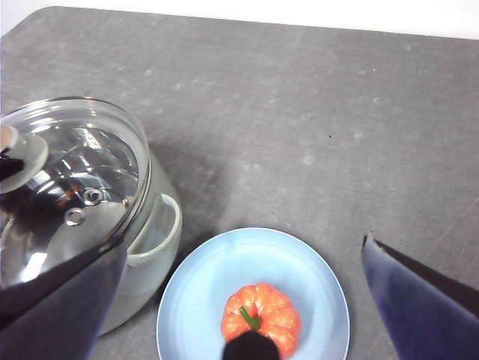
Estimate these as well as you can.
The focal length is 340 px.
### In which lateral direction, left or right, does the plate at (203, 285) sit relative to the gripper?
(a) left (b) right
a

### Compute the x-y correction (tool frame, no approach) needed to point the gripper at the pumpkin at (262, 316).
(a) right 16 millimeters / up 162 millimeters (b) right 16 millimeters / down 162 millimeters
b

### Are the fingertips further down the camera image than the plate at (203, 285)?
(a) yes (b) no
b

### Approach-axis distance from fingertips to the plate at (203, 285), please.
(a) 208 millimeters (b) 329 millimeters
a

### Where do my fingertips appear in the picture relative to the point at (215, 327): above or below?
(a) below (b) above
b

